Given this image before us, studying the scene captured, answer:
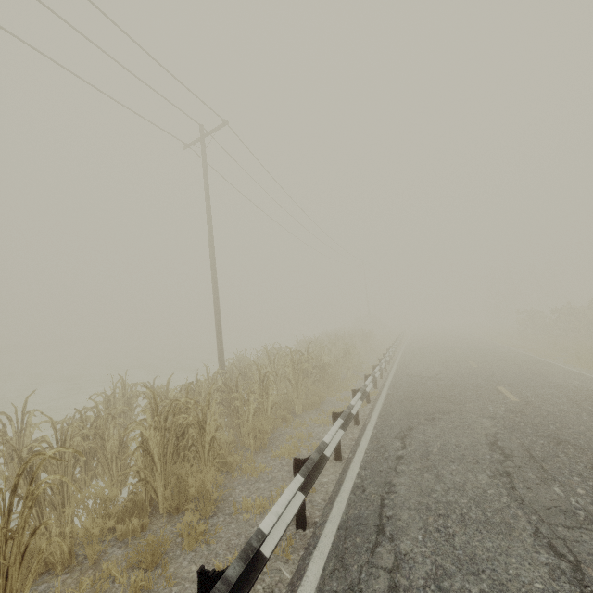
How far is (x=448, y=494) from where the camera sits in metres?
4.22

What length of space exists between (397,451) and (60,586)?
5.19m

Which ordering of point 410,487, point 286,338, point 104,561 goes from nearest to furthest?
point 104,561 → point 410,487 → point 286,338

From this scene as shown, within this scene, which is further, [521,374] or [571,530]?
[521,374]

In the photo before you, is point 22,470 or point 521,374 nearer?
point 22,470

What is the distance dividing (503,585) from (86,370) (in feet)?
108

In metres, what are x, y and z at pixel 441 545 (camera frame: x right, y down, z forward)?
(1.62, 2.78, 3.31)

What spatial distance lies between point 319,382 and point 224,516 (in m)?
6.95

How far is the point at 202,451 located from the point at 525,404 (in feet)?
26.9

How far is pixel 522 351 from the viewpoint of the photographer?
1881cm

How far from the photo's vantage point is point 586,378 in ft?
35.4

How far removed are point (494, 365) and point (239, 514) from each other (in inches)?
543

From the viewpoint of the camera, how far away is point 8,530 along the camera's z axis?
253 cm

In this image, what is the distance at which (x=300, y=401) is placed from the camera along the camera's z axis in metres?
9.07

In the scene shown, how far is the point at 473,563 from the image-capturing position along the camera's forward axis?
3027 mm

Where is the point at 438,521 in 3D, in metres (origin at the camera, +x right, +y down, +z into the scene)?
(1.77, 2.80, 3.70)

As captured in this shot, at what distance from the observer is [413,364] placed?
51.3ft

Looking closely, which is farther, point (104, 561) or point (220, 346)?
point (220, 346)

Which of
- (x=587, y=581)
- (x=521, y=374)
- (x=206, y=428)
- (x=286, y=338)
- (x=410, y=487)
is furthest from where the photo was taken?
(x=286, y=338)

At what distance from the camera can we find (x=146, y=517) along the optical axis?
4137mm

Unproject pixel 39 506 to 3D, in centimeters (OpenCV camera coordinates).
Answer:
(-384, 314, 443)
